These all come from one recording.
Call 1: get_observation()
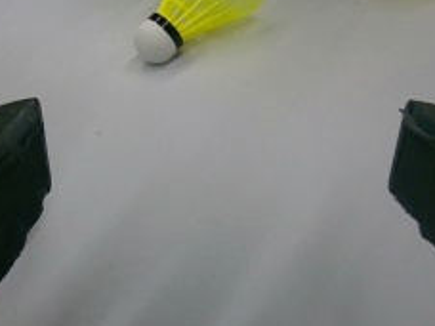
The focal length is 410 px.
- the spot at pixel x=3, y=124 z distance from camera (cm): 8.1
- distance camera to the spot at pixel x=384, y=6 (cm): 26.7
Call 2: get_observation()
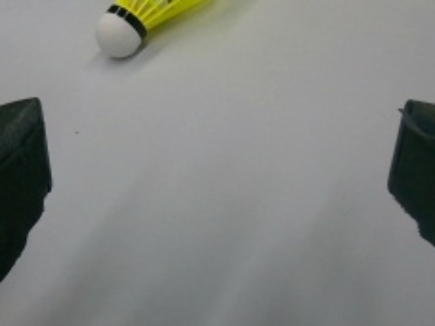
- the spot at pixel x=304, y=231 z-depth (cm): 15.0
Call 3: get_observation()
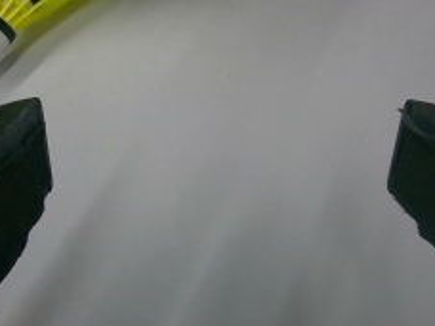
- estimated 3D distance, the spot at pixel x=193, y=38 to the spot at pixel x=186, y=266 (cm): 12.0
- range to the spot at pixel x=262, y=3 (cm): 21.5
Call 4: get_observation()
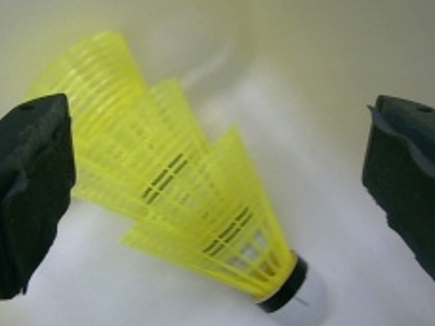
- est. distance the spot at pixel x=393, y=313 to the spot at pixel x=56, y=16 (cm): 18.8
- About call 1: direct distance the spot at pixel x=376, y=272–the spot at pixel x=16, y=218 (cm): 11.8
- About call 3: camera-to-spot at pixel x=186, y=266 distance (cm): 13.4
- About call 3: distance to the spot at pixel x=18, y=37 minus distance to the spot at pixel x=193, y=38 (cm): 3.2
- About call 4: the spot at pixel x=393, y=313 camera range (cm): 18.8
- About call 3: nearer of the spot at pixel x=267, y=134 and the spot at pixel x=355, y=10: spot at pixel x=267, y=134
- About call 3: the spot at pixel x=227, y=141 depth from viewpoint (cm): 16.2
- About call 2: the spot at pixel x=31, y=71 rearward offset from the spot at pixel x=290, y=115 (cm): 5.7
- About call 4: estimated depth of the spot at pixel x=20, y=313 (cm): 19.2
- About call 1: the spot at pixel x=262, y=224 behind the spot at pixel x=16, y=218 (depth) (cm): 8.3
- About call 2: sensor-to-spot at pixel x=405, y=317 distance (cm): 12.7
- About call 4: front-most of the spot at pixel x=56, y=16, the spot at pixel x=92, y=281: spot at pixel x=56, y=16
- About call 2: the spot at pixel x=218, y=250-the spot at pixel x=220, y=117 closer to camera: spot at pixel x=218, y=250
